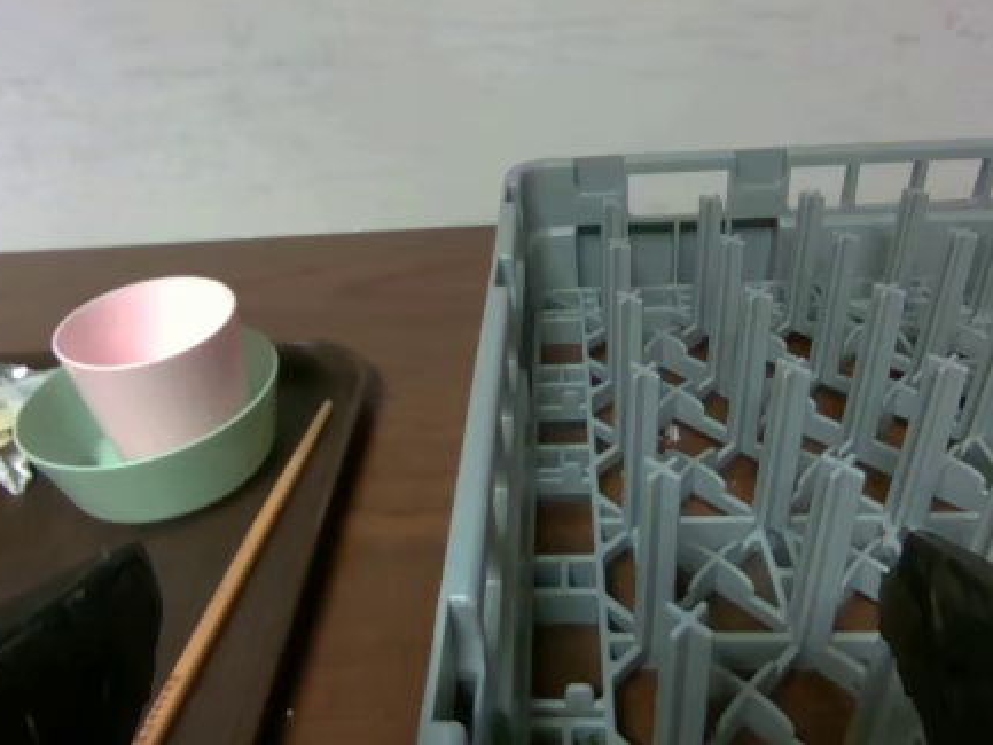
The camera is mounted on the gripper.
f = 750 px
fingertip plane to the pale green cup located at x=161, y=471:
18.7 cm.
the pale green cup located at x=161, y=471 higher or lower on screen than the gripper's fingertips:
Higher.
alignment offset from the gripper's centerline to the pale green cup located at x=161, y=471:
14.8 cm left and 11.3 cm down.
